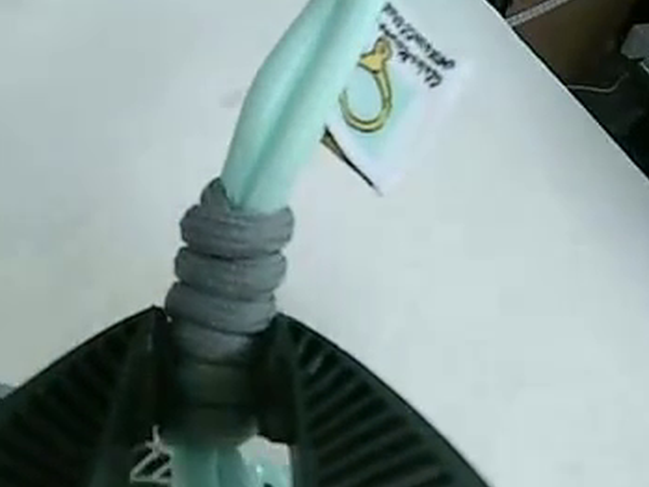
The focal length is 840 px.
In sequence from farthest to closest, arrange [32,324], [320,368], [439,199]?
[439,199] > [32,324] > [320,368]

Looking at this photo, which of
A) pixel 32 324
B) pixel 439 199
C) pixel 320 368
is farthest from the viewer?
pixel 439 199

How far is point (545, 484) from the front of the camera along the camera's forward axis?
1.319 ft

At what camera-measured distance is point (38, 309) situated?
1.209 feet

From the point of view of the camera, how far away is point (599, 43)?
152.4cm

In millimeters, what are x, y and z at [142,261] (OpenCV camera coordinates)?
(-87, 9, 396)

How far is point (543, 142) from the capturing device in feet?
1.648

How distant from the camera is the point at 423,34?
51.9cm

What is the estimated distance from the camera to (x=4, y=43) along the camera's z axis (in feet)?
1.410

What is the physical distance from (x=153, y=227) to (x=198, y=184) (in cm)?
3.5

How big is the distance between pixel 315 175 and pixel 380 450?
0.353m

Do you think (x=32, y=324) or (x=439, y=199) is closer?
(x=32, y=324)

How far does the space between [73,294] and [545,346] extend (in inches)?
9.25

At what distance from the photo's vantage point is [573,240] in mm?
475

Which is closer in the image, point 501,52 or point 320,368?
point 320,368

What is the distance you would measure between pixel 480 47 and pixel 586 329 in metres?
0.186

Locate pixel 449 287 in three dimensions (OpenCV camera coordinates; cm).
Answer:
(6.3, 2.2, 44.0)

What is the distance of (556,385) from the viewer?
429 millimetres

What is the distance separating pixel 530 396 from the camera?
1.385 ft

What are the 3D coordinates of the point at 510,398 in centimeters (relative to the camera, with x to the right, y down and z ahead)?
(8.8, 7.4, 41.9)

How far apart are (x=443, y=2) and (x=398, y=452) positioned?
472mm

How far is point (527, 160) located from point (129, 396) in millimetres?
412

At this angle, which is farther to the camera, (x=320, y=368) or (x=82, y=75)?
(x=82, y=75)
